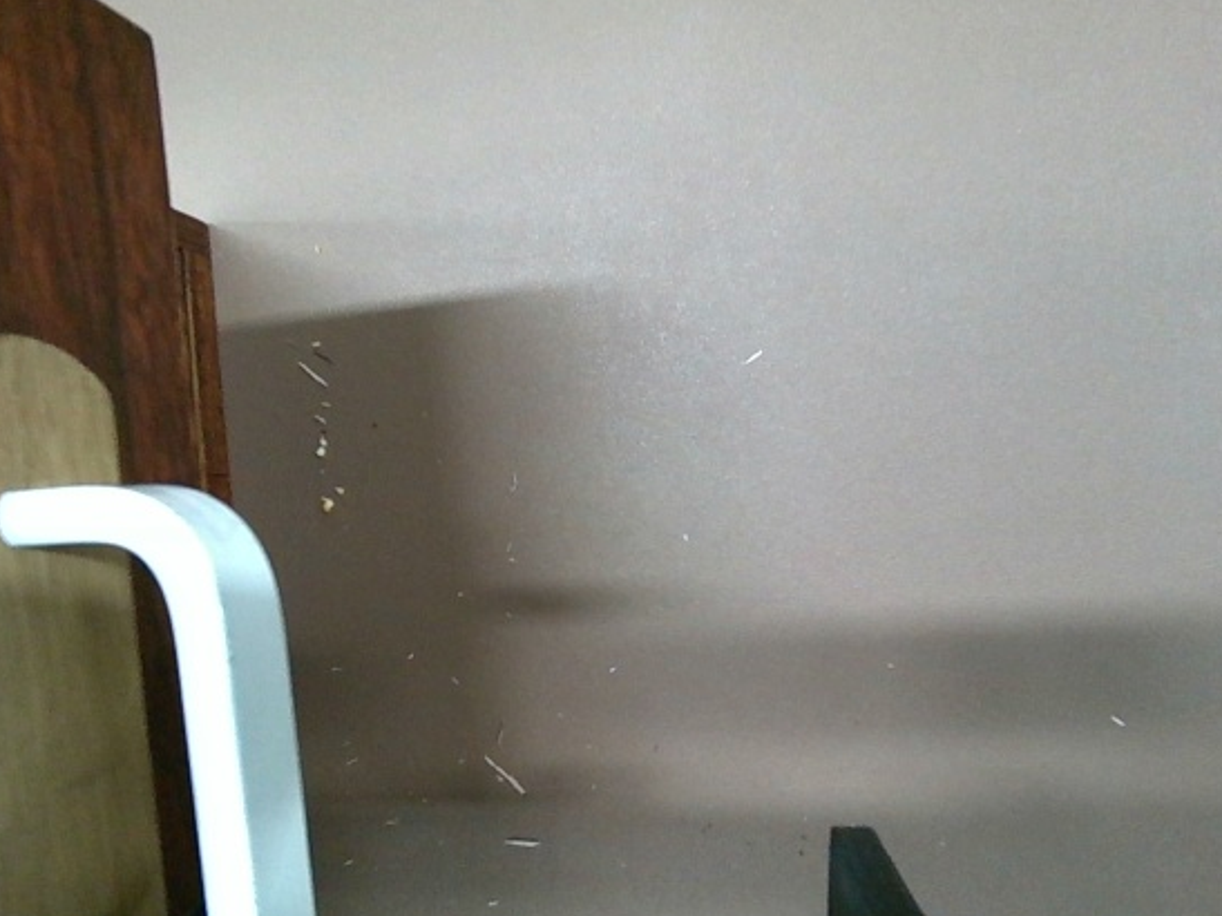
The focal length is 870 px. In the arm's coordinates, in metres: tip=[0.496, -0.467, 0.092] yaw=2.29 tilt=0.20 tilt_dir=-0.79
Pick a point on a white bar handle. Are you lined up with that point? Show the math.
White bar handle: at (226, 718)
Spot straight below the gripper: (666, 696)
Offset right in the image ~ -0.028 m
Offset up in the image ~ 0.044 m (measured parallel to the ground, though from here the point appears below the landing spot)
Image right, in the arm's axes = (cos(yaw), sin(yaw)) = (cos(2.29), sin(2.29)) = (-0.659, 0.752)
Image up, in the arm's axes = (-sin(yaw), cos(yaw)) = (-0.752, -0.659)
Move = offset right * image right + offset up * image up = -0.028 * (-0.659, 0.752) + 0.044 * (-0.752, -0.659) = (-0.015, -0.050) m
New position = tip + move = (0.496, -0.467) + (-0.015, -0.050) = (0.481, -0.517) m
Length of the move = sqrt((-0.015)**2 + (-0.050)**2) = 0.052 m
Lined up (within 0.02 m)? 0.052 >= 0.02, so no
